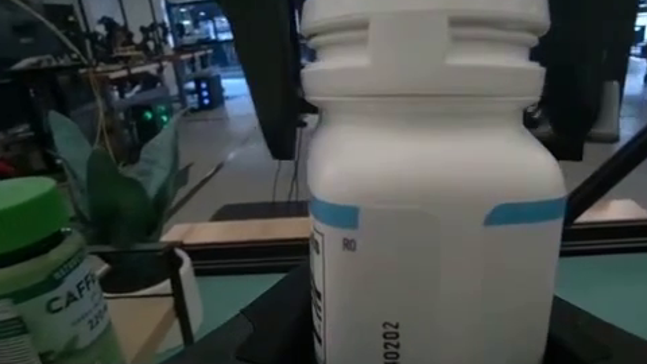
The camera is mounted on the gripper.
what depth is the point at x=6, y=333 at Approx. 6.8 in.
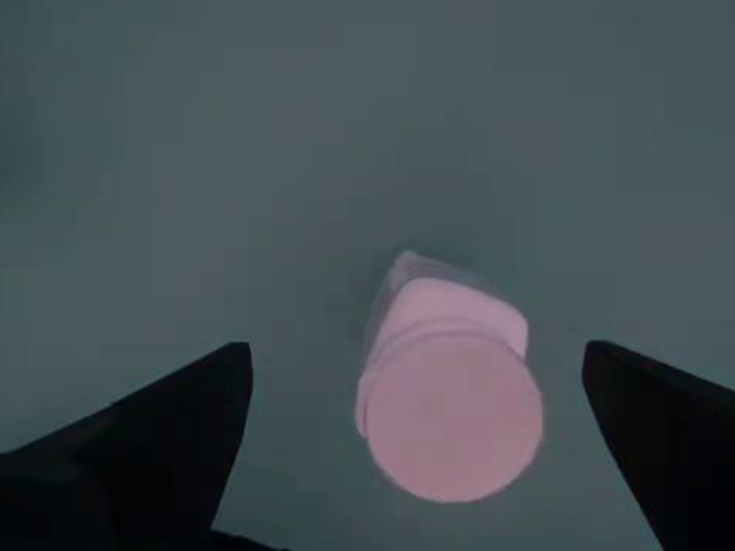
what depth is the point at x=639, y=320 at Approx. 6.6 in.
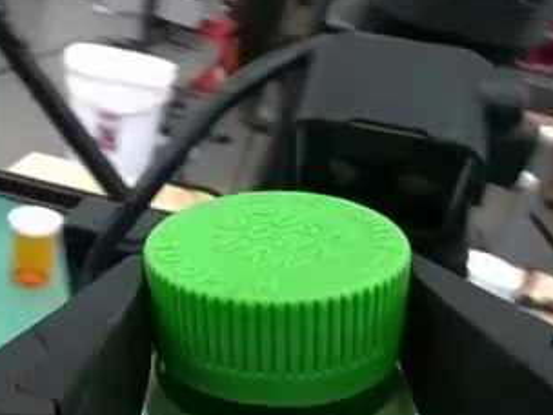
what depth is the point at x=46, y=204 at Approx. 26.1 in.
